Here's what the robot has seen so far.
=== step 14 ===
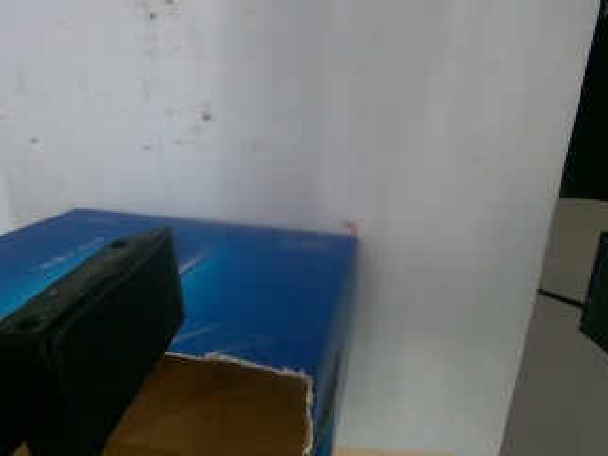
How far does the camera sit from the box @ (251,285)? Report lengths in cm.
24.3
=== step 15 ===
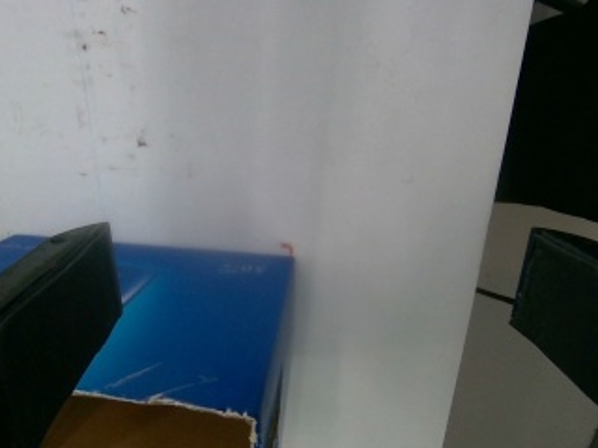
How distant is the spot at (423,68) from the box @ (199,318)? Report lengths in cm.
21.1
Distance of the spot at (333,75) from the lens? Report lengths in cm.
27.2
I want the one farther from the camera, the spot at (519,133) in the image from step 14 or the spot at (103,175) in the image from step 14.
spot at (103,175) in the image from step 14
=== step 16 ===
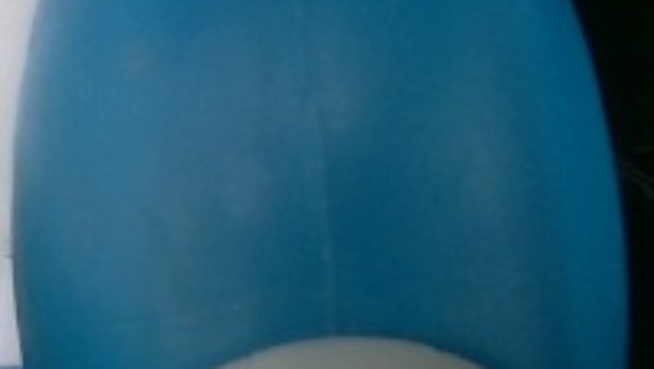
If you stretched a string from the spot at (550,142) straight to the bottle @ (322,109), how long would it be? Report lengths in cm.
2.1
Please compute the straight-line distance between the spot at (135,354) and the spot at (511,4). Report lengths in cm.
4.7
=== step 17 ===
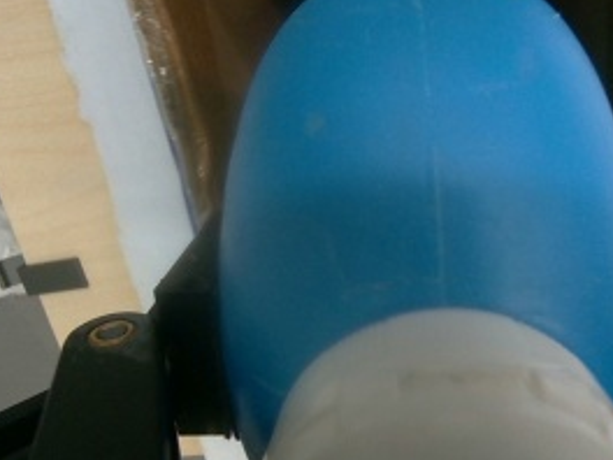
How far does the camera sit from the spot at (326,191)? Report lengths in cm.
6.6
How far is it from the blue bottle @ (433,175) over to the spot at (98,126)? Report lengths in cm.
25.9
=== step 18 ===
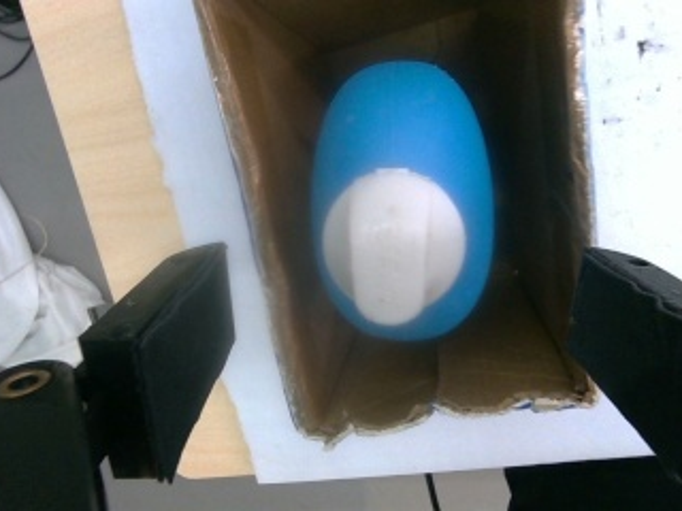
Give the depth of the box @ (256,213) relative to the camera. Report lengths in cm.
14.3
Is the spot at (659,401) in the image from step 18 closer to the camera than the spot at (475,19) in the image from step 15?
yes
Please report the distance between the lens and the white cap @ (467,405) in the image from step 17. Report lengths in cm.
4.9
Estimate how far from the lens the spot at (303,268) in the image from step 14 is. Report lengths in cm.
26.5
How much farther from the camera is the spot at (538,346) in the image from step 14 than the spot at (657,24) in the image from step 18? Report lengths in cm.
79.4
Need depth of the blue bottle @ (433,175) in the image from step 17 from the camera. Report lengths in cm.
6.3
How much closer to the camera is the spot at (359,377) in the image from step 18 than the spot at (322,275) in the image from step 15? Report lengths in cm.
14.2
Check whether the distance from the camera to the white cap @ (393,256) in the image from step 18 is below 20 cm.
yes
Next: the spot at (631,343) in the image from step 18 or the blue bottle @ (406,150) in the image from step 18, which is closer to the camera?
spot at (631,343) in the image from step 18
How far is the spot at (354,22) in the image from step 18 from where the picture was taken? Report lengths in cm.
23.8
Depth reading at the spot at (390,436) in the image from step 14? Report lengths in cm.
37.9
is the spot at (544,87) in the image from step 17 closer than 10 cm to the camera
yes
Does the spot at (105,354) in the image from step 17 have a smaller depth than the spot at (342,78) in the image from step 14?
yes
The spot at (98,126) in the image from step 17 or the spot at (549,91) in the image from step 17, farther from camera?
spot at (98,126) in the image from step 17
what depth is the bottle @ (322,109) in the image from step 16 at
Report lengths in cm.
6.3
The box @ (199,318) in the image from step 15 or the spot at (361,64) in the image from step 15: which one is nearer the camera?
box @ (199,318) in the image from step 15
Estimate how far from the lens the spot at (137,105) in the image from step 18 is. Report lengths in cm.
32.9
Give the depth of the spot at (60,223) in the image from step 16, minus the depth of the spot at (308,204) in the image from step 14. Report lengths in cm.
-25.5
